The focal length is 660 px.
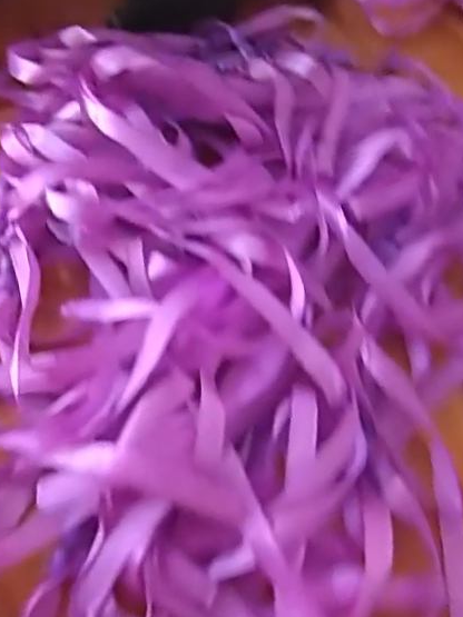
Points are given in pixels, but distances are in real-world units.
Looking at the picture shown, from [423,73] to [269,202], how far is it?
134 mm

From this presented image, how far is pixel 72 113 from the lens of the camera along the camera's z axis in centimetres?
30.7

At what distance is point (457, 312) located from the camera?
0.925ft

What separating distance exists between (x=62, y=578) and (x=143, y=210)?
14.0cm

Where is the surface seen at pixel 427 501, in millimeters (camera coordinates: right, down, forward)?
(77, 76, 262)

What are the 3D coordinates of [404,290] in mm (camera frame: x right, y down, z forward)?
(75, -8, 282)

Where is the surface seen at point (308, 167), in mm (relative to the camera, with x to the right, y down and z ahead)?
(35, -65, 297)

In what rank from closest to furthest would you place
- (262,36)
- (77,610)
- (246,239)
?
(77,610) < (246,239) < (262,36)

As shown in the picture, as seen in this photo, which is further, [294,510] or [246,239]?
[246,239]

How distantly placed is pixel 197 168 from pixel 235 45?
11.2 centimetres

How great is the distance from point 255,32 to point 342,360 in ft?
0.669

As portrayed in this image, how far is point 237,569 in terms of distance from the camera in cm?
22.9

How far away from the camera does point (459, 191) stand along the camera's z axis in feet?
1.025

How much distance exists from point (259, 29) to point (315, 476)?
0.816 feet

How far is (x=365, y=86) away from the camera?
1.083ft

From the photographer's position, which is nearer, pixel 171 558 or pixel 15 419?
pixel 171 558

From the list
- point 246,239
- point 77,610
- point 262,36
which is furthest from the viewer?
point 262,36

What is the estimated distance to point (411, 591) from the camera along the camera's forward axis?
234 mm

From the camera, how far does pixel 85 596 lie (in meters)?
0.226

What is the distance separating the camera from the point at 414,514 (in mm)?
248

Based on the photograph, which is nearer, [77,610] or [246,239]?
[77,610]

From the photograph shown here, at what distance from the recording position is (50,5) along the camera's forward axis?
372mm

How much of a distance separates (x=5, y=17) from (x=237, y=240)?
0.728ft
